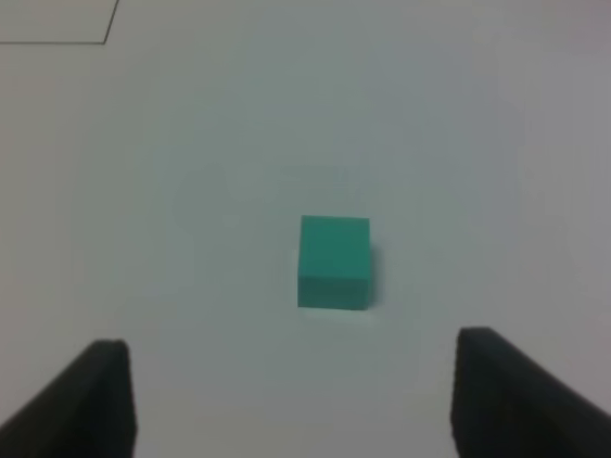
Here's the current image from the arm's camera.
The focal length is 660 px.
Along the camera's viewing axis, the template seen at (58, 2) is 57.2 cm out.
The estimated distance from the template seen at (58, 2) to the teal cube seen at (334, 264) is 36.1 cm.
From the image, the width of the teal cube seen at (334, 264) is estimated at 4.2 cm.
